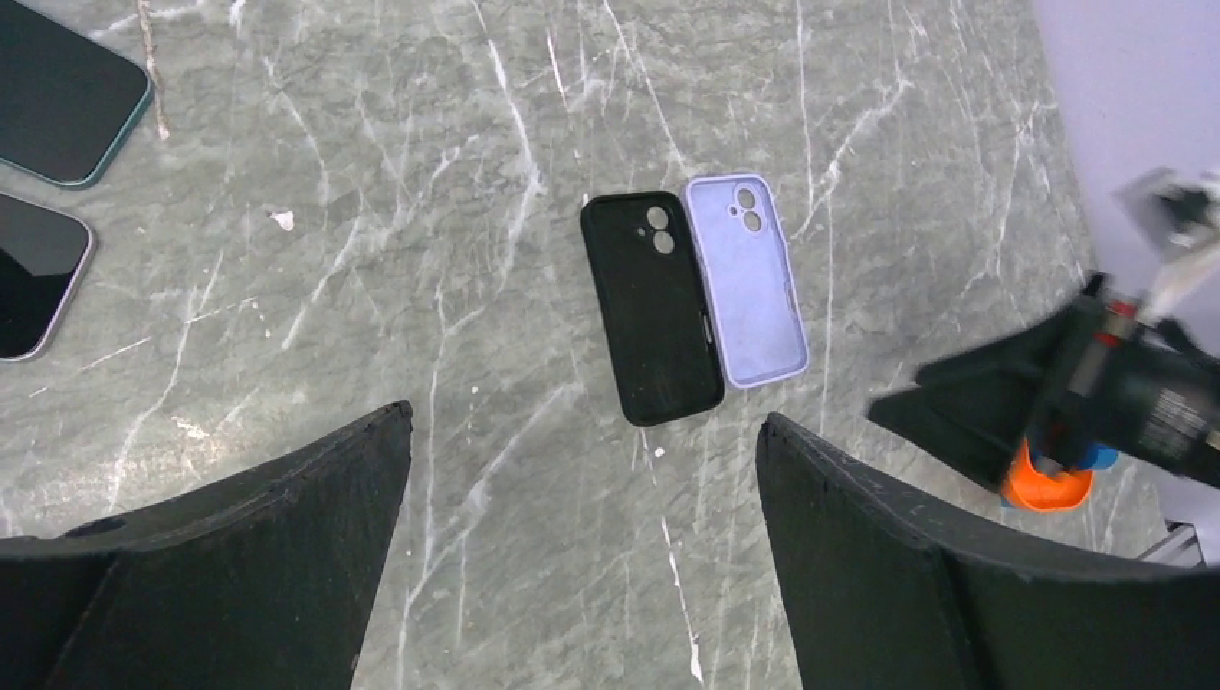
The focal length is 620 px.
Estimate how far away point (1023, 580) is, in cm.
5.5
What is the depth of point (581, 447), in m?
0.385
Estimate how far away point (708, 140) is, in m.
0.458
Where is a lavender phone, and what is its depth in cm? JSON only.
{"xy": [730, 204], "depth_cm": 45.8}
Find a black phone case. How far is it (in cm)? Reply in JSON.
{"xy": [649, 281], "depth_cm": 41.6}
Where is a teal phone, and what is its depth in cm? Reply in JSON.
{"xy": [74, 89], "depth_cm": 28.9}
